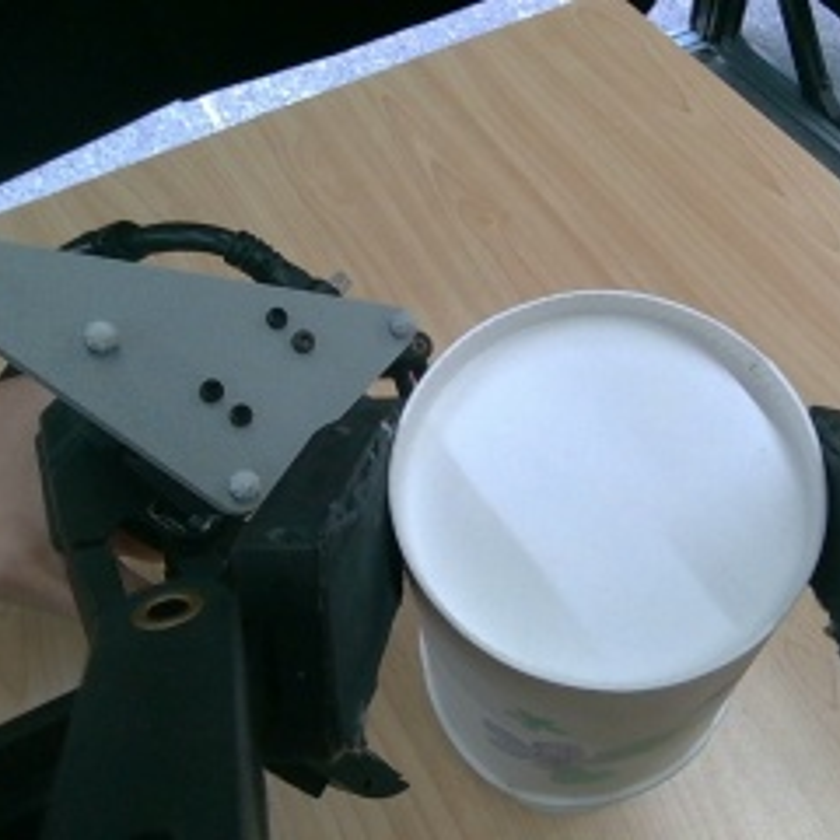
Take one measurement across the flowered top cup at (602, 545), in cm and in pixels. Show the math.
True span ≈ 4.8 cm
Opposite edges: (415, 581), (824, 504)
Span in the image = √((824 - 415)² + (581 - 504)²) = 416 px
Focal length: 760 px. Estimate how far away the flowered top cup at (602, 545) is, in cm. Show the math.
Distance = focal length × true span / span in the image = 760 × 4.8 / 416 = 8.8 cm
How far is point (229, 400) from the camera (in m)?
0.15
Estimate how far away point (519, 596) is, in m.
0.08
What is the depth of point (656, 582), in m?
0.08
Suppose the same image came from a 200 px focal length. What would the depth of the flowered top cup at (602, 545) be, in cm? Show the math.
Distance = focal length × true span / span in the image = 200 × 4.8 / 416 = 2.3 cm
